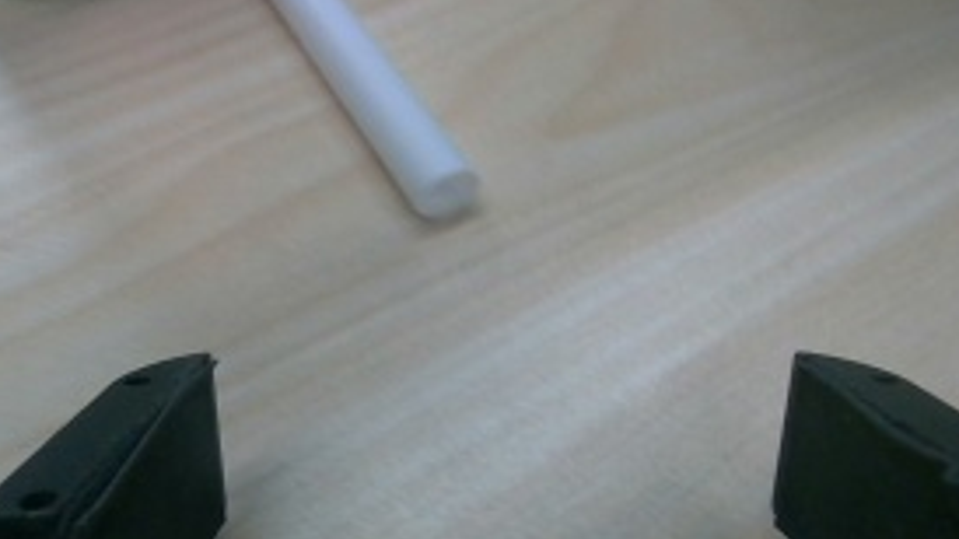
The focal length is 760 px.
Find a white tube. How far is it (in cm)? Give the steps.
Position in the image: (425, 162)
Opposite edges: (327, 80), (376, 45)
Size in pixels = √((376 − 327)² + (80 − 45)²) = 60 px
True size ≈ 1.1 cm
Distance = focal length × true size / size in pixels = 760 × 1.1 / 60 = 13.9 cm
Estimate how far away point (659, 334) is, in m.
0.127
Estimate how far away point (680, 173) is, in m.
0.146
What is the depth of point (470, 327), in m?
0.126
